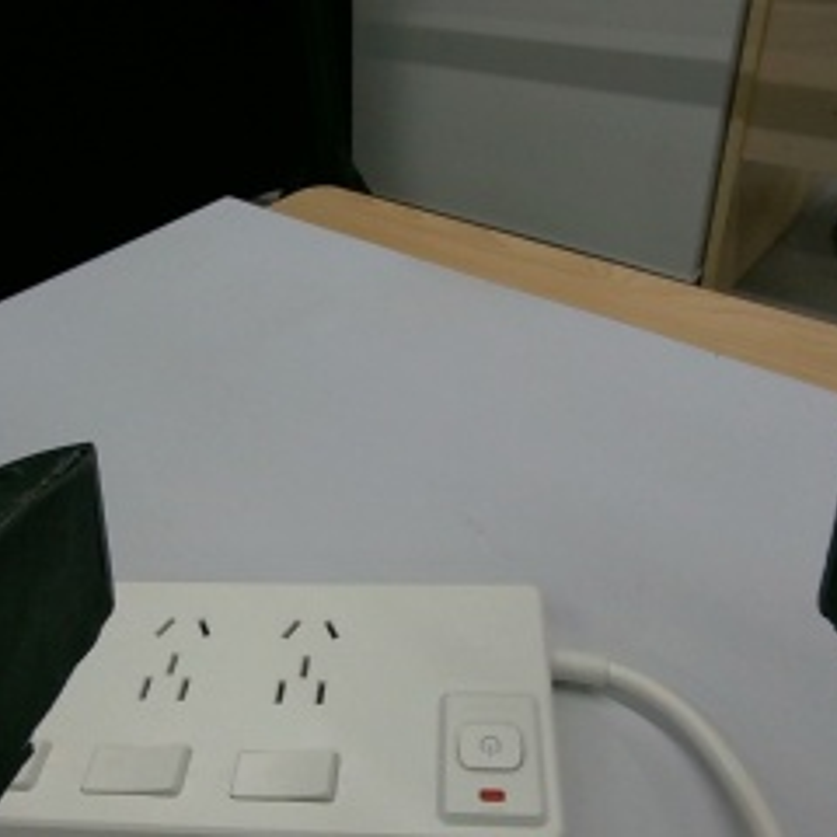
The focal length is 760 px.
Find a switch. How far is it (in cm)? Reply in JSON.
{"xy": [277, 775], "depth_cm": 21.2}
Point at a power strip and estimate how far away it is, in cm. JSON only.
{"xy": [270, 709], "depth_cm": 22.9}
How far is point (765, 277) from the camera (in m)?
1.610
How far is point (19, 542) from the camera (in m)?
0.073
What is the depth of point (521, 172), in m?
1.555
